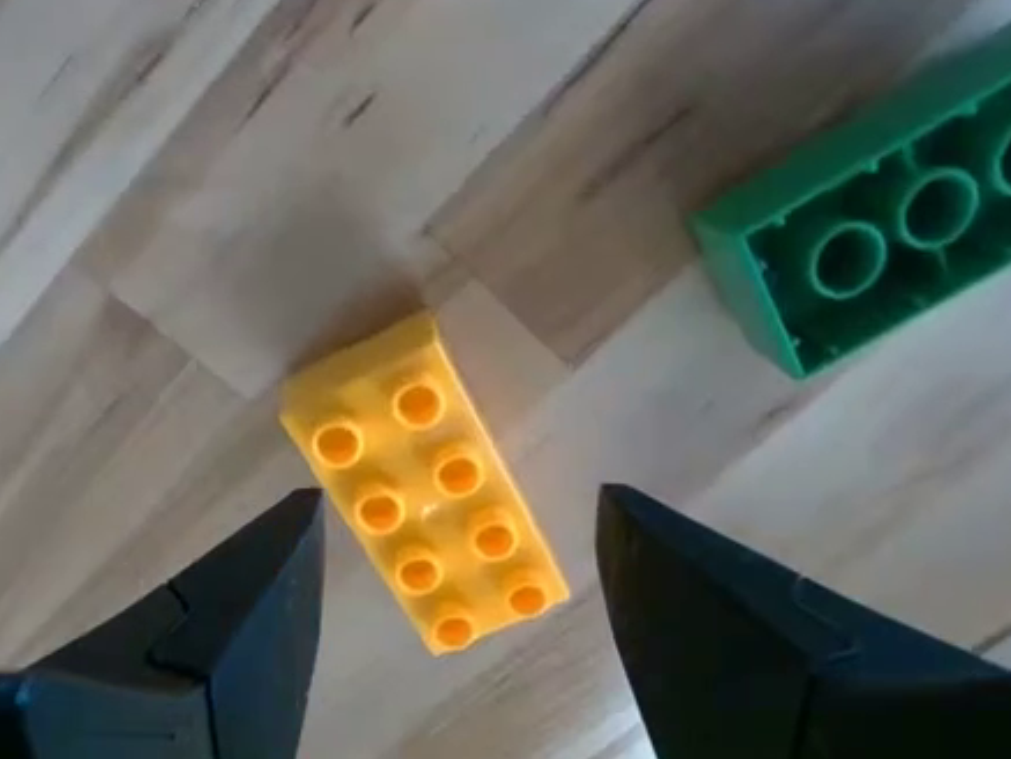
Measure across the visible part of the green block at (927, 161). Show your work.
Physical size ≈ 3.6 cm
Edge pixels: (890, 94), (990, 274)
Size in pixels = √((990 − 890)² + (274 − 94)²) = 206 px
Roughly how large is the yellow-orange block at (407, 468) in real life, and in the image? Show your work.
Physical size ≈ 6.7 cm
Edge pixels: (348, 348), (489, 635)
Size in pixels = √((489 − 348)² + (635 − 348)²) = 320 px
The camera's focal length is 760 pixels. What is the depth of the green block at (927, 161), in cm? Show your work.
Depth = focal length × physical size ÷ size in pixels = 760 × 3.6 ÷ 206 = 13.3 cm
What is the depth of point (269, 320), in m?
0.149
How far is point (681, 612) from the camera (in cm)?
8.0
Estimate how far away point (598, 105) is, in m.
0.137
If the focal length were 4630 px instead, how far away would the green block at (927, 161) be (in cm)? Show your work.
Depth = focal length × physical size ÷ size in pixels = 4630 × 3.6 ÷ 206 = 80.9 cm
